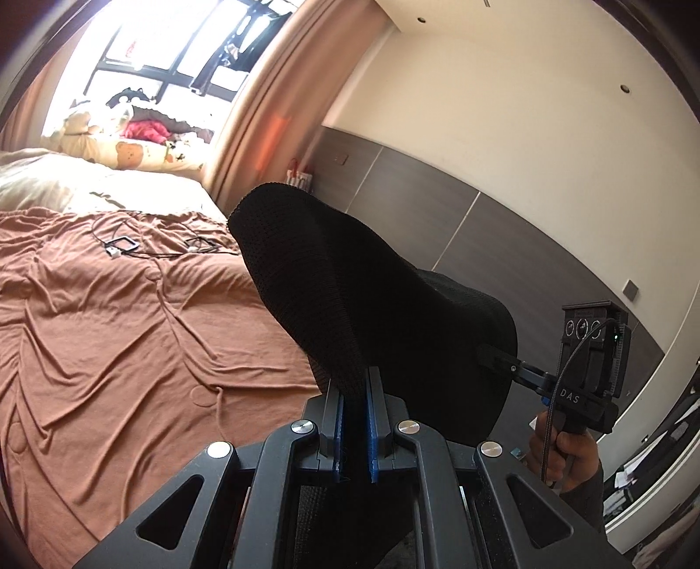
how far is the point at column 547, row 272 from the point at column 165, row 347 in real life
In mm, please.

1465

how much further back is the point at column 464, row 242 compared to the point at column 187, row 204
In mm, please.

329

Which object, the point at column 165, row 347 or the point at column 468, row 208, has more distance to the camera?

point at column 468, row 208

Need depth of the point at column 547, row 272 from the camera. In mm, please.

1039

